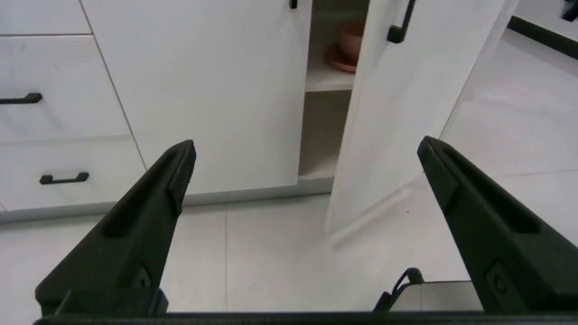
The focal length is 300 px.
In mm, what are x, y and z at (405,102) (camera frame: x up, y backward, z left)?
(133, -614, -239)

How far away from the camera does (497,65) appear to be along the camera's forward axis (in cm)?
173.1

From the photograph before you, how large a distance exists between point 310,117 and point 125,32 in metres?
0.629

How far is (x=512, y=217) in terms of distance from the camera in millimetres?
87

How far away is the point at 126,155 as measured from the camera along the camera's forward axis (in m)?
0.699

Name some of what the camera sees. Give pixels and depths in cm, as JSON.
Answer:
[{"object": "terracotta-coloured dish", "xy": [345, 50], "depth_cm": 74.3}]

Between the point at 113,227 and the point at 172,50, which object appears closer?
the point at 113,227

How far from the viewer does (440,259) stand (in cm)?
81.7

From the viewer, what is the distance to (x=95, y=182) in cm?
74.0

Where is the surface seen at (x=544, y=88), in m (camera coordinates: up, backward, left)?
(0.411, -1.563, -1.340)

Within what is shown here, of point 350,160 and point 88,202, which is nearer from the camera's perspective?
point 350,160

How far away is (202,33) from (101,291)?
1.863 feet

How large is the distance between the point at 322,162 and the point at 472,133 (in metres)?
0.779

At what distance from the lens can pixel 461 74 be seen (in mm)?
687

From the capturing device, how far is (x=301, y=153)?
0.926 m

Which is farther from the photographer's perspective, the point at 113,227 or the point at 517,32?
the point at 517,32

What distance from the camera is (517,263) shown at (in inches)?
2.97

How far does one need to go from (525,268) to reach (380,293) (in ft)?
2.447
